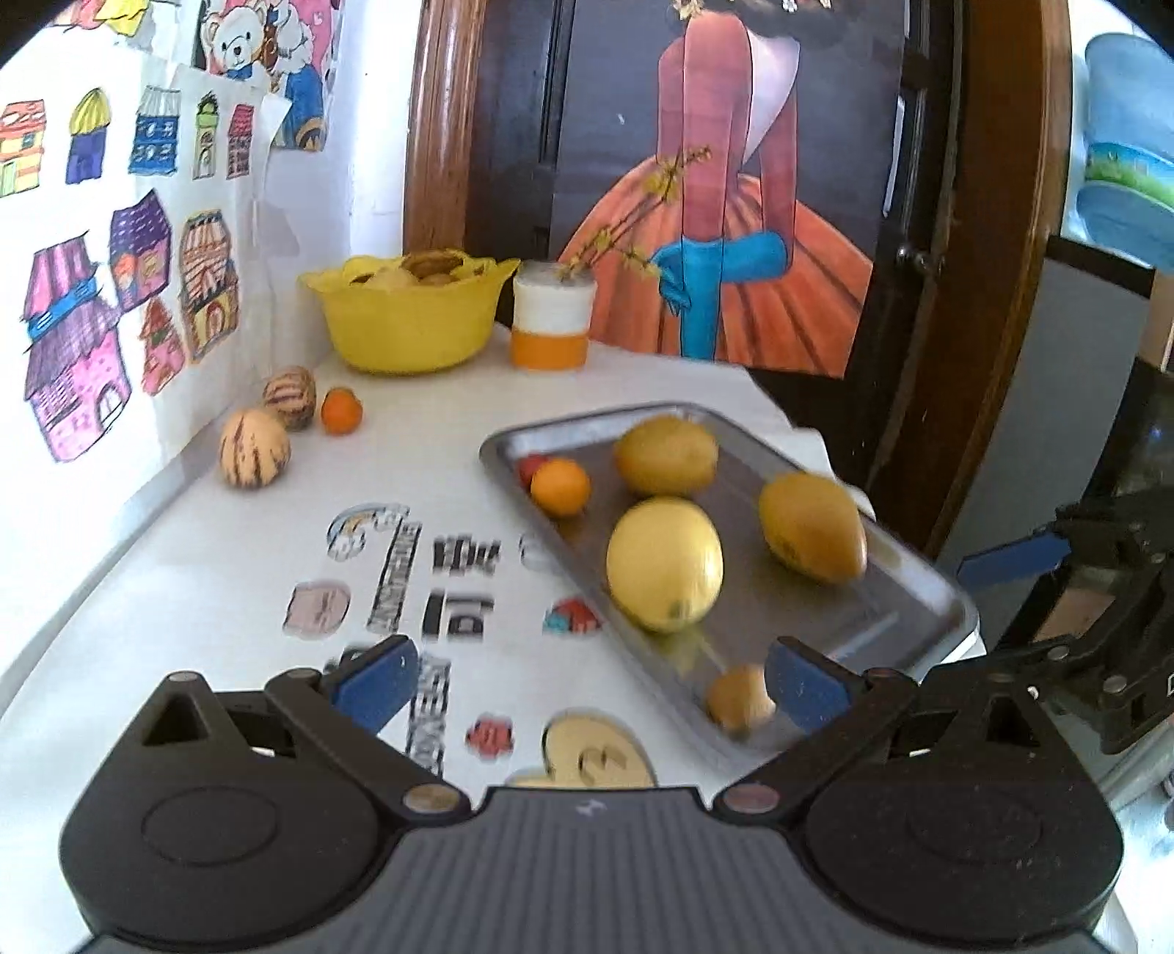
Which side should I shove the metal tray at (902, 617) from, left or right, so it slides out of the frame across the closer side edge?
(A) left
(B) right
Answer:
A
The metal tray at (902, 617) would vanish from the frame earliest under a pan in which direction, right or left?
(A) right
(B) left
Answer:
B
